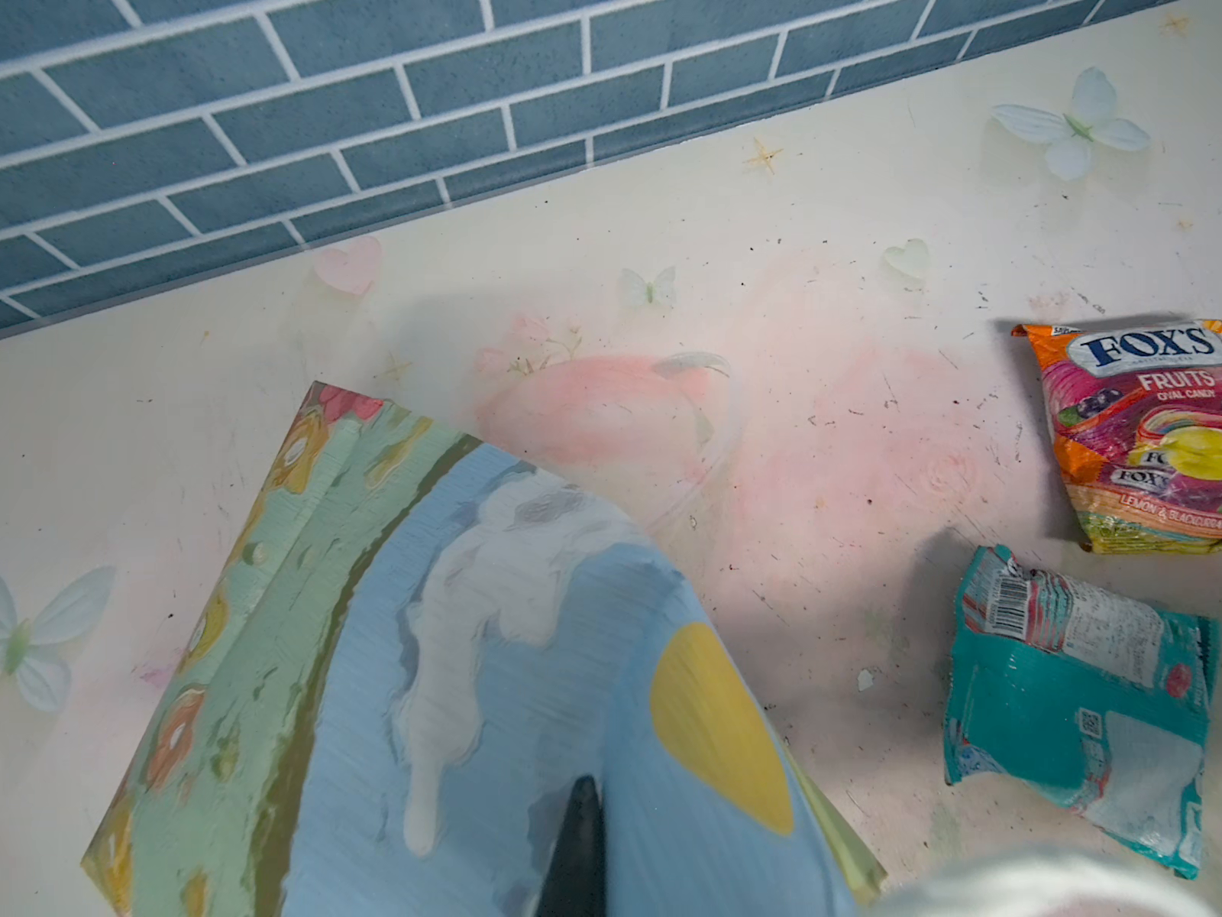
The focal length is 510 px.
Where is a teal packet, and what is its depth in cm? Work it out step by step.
Location: (1081, 670)
Edge pixels: (1053, 801), (1125, 597)
Apparent span = √((1125 − 1053)² + (801 − 597)²) = 216 px
Real span ≈ 11.4 cm
Depth = focal length × real span / apparent span = 510 × 11.4 / 216 = 26.9 cm
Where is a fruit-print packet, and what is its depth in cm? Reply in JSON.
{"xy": [1172, 475], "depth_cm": 30.3}
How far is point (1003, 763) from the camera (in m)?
0.263
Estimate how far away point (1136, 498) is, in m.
0.306
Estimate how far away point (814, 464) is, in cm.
34.9
